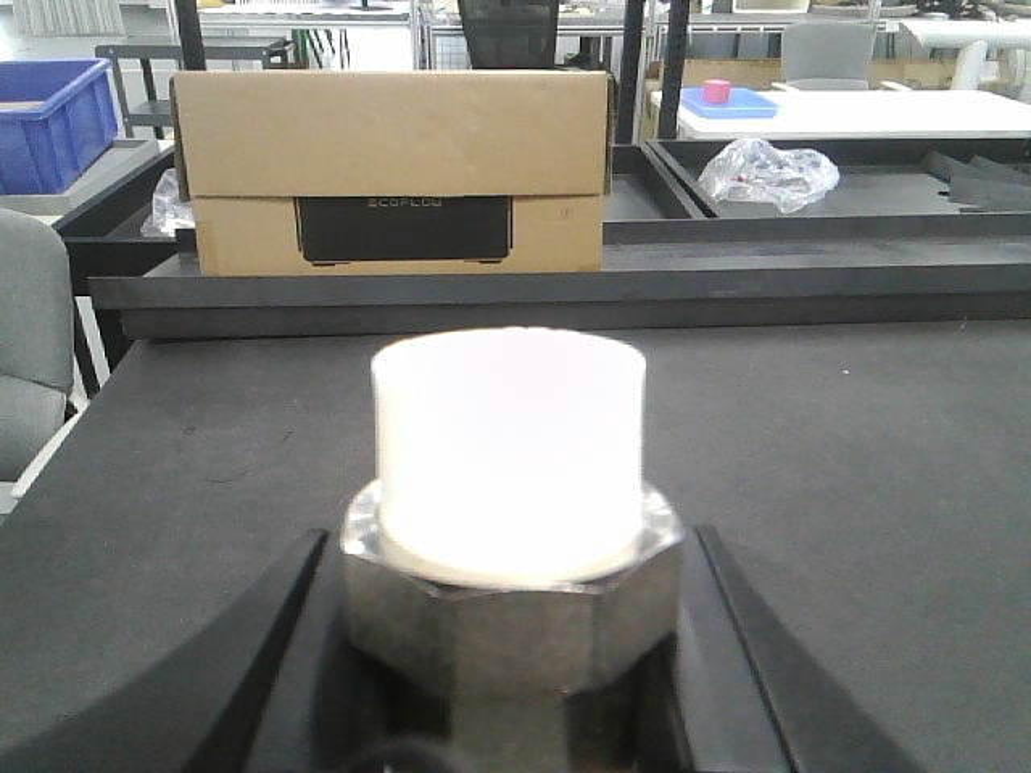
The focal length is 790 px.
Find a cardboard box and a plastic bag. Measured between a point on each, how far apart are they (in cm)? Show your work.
Cardboard box: at (324, 173), depth ≈ 87.6 cm
Plastic bag: at (749, 169), depth ≈ 143.0 cm
Offset across the image ≈ 65.4 cm
Depth offset = 143.0 − 87.6 = 55.4 cm
Straight-line distance = √(offset across the image² + depth offset²) = √(65.4² + 55.4²) = 85.7 cm
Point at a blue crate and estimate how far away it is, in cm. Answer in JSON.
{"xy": [55, 137], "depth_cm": 139.5}
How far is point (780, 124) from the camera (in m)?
2.175
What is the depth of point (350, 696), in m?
0.089
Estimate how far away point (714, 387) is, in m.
0.848
